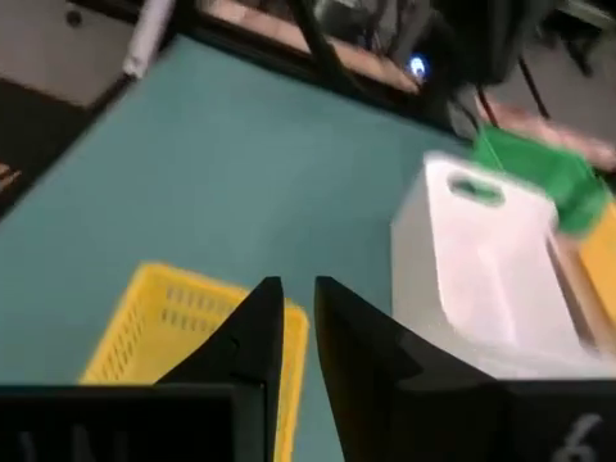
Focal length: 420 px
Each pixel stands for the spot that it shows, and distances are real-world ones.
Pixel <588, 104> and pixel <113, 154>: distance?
3454 millimetres
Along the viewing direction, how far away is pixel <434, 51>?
542 millimetres
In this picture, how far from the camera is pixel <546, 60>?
3327 millimetres
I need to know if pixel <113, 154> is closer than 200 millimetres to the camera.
no
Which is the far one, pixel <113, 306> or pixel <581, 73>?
pixel <581, 73>
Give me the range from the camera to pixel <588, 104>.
3009 millimetres
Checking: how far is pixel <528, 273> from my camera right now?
396 millimetres
